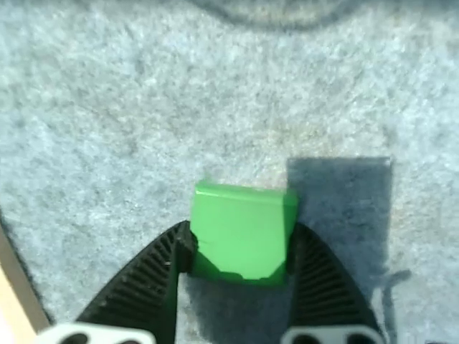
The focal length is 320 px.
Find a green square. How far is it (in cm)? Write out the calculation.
Pixel: (242, 225)
Endpoints: (191, 228), (288, 239)
Apparent size = √((288 − 191)² + (239 − 228)²) = 98 px
Real size ≈ 3.4 cm
Depth = focal length × real size ÷ apparent size = 320 × 3.4 ÷ 98 = 11.1 cm
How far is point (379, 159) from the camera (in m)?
0.113
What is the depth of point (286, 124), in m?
0.110
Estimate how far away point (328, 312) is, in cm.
8.2
